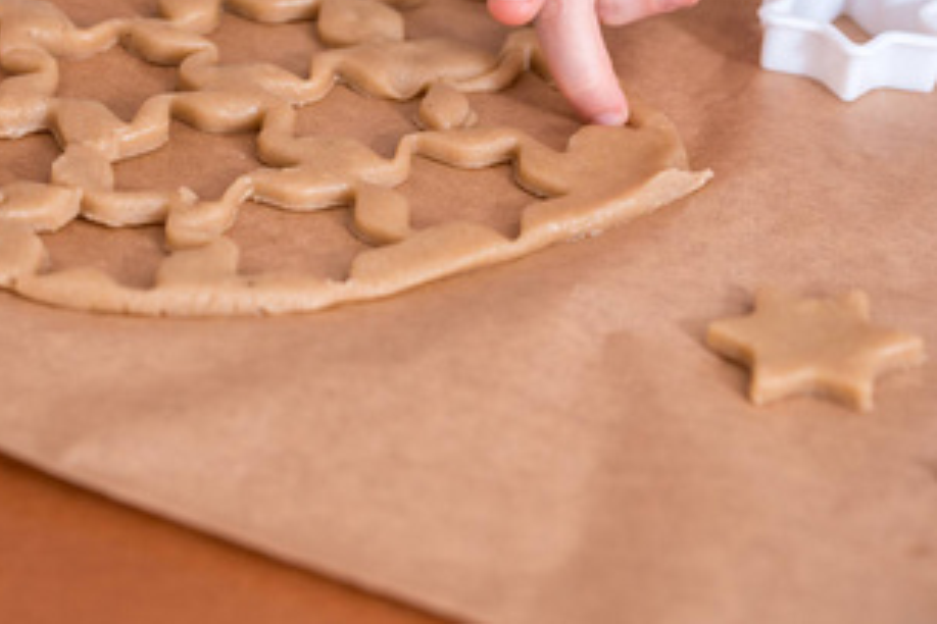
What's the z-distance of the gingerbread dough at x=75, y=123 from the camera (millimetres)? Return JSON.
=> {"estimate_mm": 563}
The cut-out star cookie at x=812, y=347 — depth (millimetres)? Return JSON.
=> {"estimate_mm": 503}
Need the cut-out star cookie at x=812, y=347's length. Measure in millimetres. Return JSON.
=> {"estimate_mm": 47}
